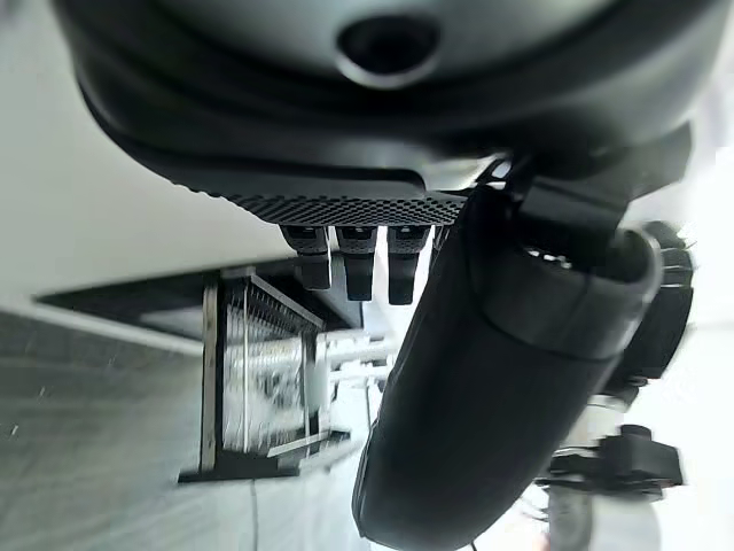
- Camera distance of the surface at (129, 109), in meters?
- 0.057 meters.
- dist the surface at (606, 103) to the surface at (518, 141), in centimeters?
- 1.3 centimeters.
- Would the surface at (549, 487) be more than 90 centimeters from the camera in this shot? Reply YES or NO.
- NO.
